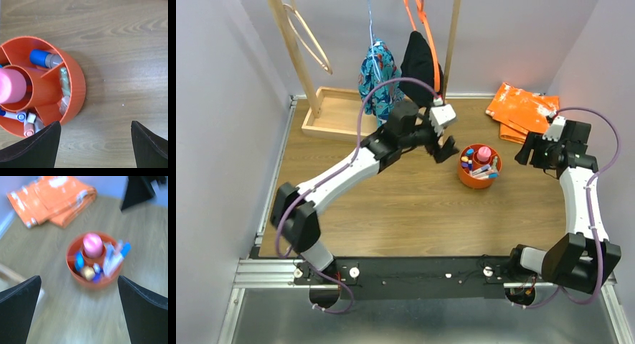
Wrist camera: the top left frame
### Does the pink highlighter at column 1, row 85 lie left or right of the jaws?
left

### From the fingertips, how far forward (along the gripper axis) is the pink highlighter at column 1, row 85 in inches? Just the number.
2

